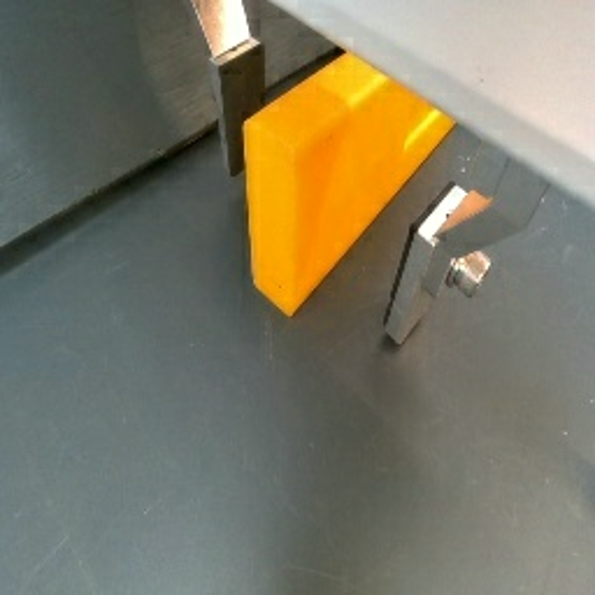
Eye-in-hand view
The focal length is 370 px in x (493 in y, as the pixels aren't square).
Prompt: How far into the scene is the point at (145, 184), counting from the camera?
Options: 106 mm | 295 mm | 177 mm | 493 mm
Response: 177 mm

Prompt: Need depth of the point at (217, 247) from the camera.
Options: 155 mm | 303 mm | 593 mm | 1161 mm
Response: 155 mm

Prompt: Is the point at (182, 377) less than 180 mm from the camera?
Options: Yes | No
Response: Yes

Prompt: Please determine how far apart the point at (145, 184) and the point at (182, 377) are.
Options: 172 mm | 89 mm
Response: 89 mm

